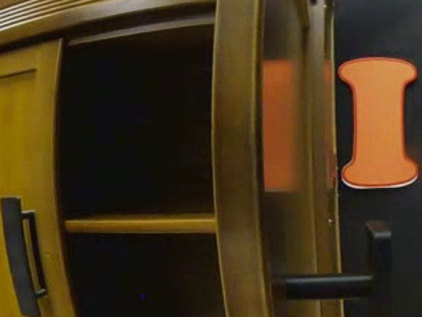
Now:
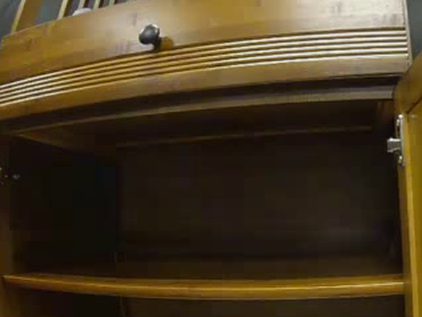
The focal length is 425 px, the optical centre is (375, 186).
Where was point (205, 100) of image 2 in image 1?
[110, 30]
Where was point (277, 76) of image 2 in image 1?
[176, 1]
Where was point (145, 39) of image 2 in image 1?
out of view
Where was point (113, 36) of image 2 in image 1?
out of view
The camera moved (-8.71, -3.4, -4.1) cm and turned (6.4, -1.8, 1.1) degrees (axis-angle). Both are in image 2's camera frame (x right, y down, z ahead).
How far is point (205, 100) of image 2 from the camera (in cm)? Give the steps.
In image 1: (110, 30)
Lens distortion: too large to triangulate
Estimated depth ≈ 42.3 cm
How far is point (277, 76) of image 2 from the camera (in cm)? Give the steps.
In image 1: (176, 1)
Lens distortion: too large to triangulate
Estimated depth ≈ 41.5 cm
